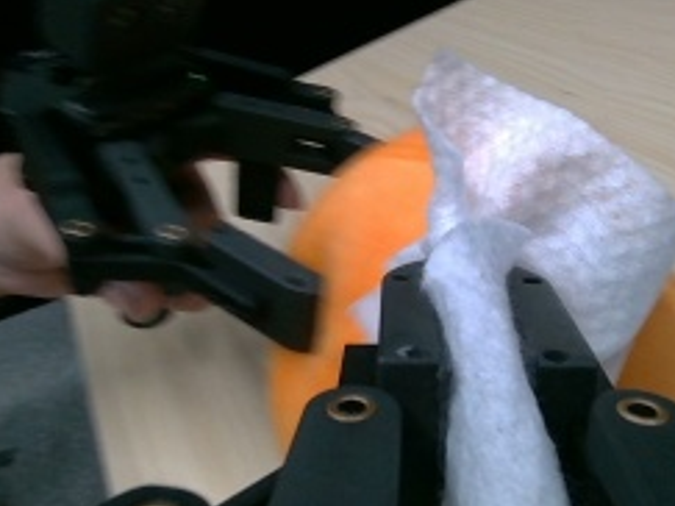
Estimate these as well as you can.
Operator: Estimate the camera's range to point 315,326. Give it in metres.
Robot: 0.150
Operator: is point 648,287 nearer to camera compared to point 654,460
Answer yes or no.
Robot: No
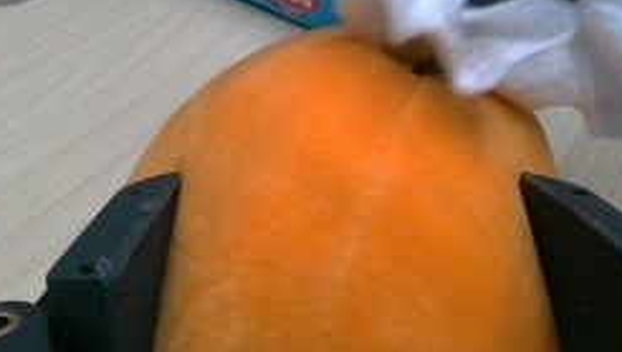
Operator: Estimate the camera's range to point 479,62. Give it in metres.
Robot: 0.086
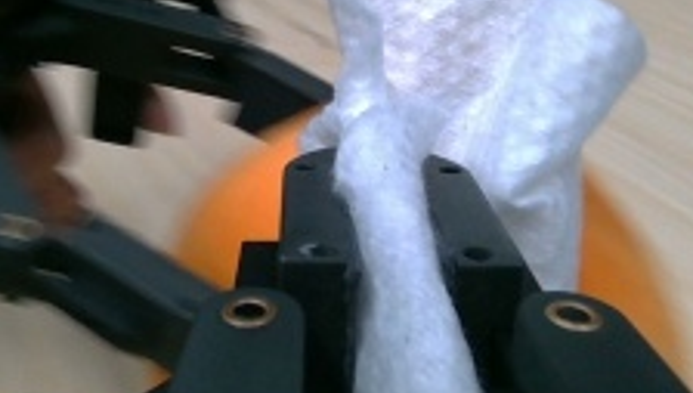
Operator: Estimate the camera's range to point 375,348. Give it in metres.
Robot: 0.077
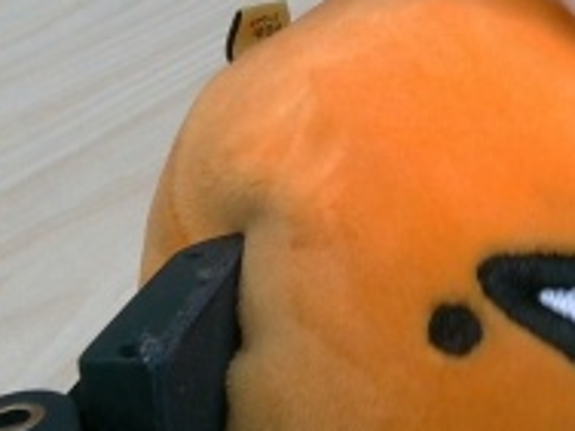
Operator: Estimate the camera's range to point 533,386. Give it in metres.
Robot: 0.068
